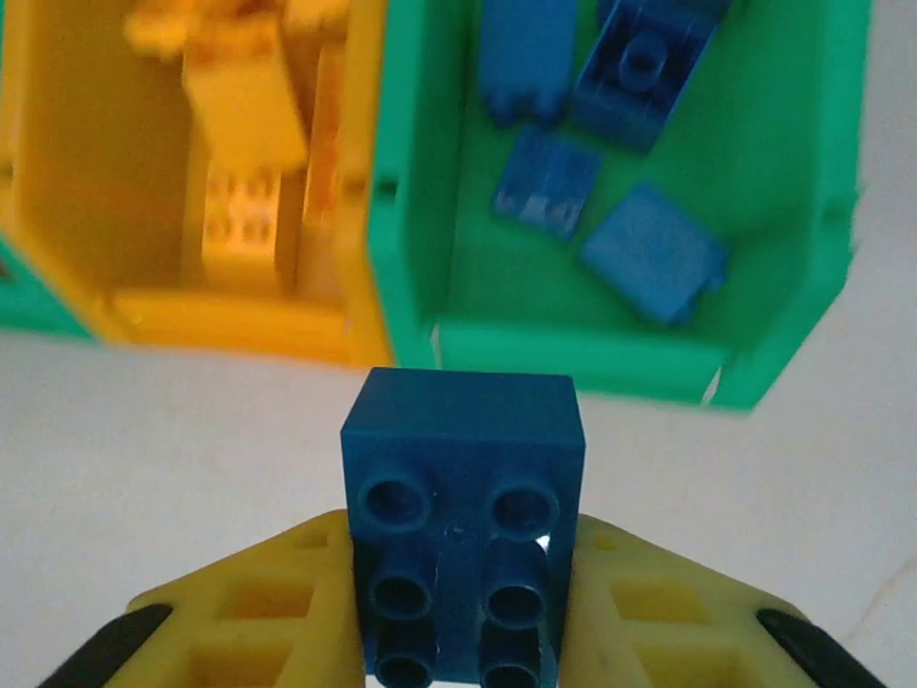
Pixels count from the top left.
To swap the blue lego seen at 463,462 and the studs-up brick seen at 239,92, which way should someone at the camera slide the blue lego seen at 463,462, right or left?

left

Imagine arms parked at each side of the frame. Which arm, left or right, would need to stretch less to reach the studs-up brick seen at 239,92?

left

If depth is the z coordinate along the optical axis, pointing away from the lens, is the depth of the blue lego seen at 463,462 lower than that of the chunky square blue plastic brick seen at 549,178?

yes

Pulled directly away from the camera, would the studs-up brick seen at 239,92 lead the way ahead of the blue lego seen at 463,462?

yes

